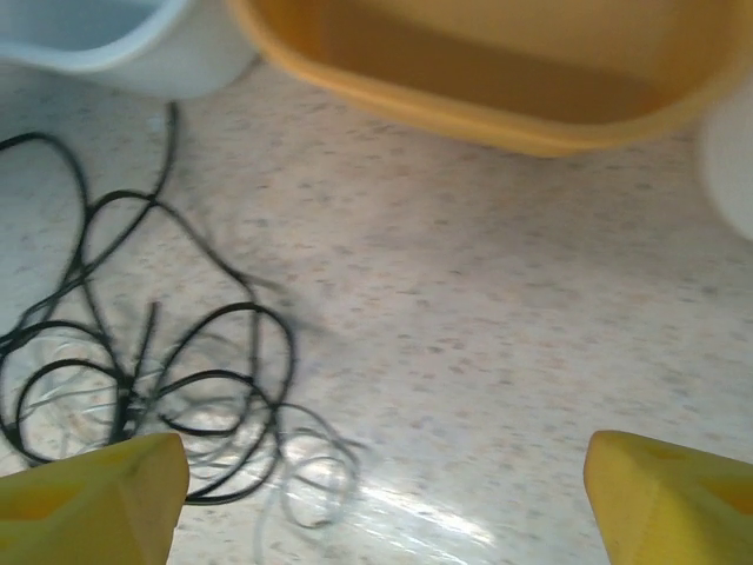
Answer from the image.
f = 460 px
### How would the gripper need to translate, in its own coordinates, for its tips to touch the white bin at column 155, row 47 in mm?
left: 74 mm, up: 76 mm and forward: 98 mm

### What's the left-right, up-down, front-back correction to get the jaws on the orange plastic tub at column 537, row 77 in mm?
right: 62 mm, up: 67 mm and forward: 134 mm

